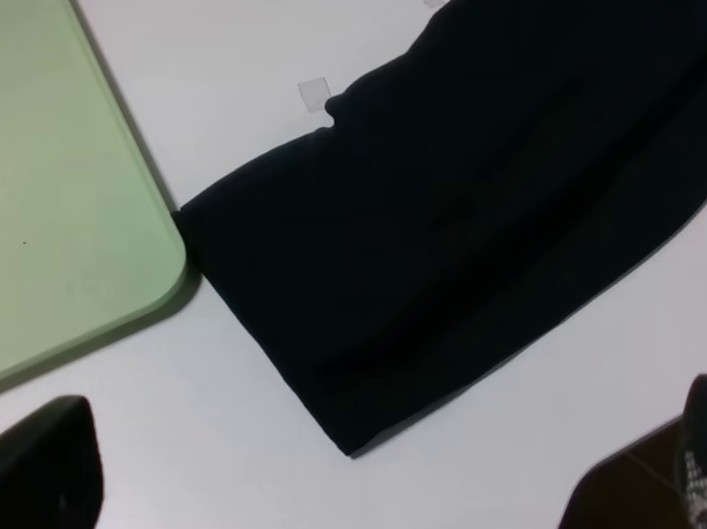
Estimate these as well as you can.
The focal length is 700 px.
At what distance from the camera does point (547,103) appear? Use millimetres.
~424 mm.
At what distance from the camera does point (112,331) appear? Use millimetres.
~393 mm.
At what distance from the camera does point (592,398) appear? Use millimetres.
~368 mm.
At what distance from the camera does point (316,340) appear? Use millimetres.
~380 mm.
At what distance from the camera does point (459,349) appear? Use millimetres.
~380 mm.
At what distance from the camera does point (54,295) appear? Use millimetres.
~398 mm.
